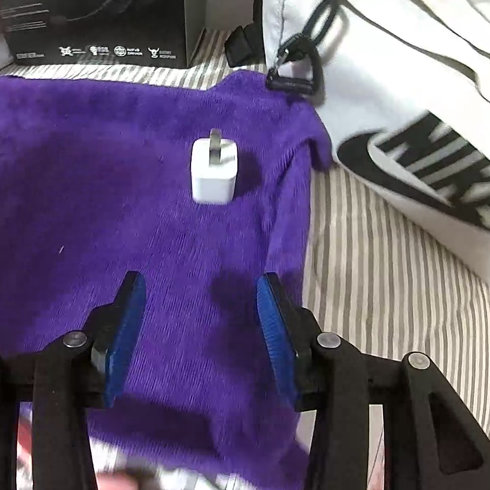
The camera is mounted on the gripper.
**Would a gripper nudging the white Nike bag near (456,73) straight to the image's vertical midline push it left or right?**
left

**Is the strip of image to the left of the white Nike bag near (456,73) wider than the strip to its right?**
yes

